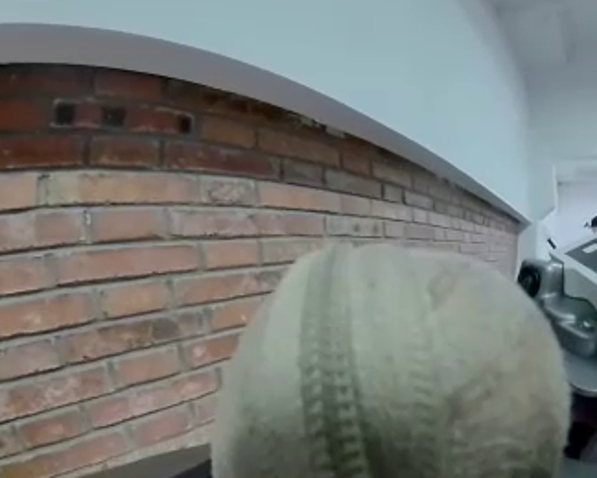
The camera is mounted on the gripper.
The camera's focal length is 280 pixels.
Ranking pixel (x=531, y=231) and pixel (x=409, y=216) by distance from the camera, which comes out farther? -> pixel (x=531, y=231)
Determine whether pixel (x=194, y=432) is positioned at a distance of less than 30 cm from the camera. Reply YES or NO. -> NO
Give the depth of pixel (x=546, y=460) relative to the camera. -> 4.7 cm
